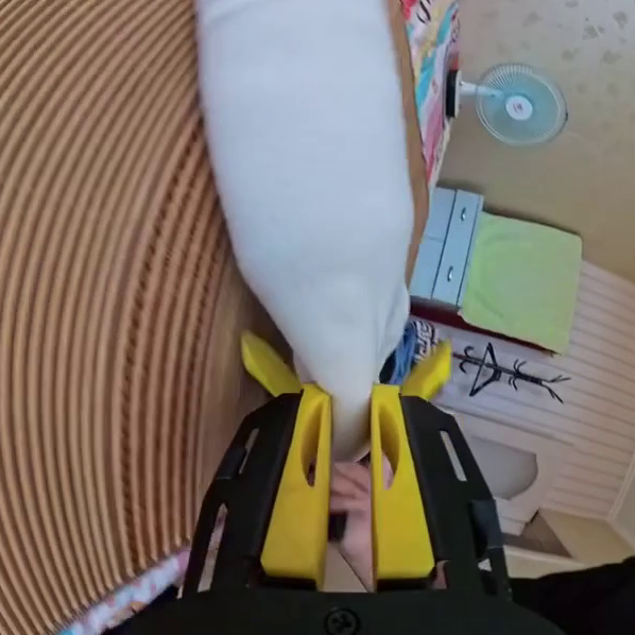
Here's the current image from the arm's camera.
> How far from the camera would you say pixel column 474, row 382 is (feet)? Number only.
6.3
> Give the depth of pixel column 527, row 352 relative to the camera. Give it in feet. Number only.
6.0
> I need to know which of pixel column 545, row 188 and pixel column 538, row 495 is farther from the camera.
pixel column 538, row 495
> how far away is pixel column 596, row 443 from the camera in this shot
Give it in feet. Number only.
5.1
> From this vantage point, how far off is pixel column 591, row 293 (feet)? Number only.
5.7
